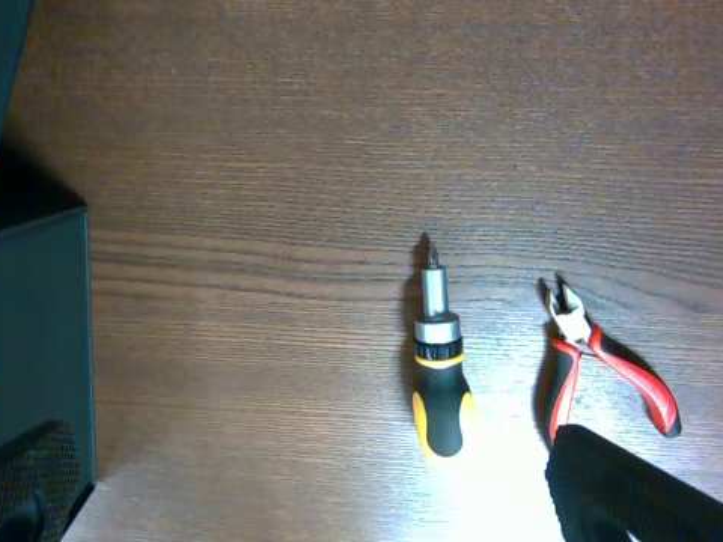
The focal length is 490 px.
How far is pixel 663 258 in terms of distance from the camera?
25.9 centimetres

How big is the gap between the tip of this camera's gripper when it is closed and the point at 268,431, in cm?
20.1

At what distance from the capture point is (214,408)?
275 mm

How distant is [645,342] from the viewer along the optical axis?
0.896ft

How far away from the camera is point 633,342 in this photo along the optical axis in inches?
10.74

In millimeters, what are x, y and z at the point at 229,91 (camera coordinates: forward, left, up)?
(224, 62, 85)

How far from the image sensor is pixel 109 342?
0.260 meters

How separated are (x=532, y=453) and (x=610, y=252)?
0.123 metres

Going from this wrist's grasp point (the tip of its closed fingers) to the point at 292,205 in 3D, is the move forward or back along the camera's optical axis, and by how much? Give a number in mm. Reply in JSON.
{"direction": "forward", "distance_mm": 147}

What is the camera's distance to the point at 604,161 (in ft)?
0.797

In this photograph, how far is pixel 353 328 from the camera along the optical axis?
0.865 ft

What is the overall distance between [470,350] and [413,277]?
52mm

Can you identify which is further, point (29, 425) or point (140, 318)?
point (140, 318)

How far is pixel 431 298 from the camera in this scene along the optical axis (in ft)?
0.804

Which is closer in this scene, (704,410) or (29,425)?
(29,425)

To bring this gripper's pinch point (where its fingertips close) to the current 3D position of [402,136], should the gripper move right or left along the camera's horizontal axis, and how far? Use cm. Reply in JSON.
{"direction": "right", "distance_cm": 2.9}

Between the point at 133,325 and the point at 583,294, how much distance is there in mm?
240

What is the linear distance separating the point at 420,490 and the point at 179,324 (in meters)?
0.173

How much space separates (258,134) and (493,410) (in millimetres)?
196

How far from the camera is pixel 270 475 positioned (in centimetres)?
29.1

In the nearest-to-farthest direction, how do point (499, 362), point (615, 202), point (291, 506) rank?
point (615, 202), point (499, 362), point (291, 506)

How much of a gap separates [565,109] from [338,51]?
0.355 ft

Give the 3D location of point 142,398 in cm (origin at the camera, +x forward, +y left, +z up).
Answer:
(27.2, 12.7, -7.4)

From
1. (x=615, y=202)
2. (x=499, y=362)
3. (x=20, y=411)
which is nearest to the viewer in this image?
(x=20, y=411)

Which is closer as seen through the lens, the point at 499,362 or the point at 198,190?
the point at 198,190

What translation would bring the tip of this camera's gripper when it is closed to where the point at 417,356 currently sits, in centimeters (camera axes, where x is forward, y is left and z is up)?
(15.6, -3.8, -0.8)

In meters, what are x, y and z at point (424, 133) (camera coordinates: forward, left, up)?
(0.235, -0.029, 0.065)
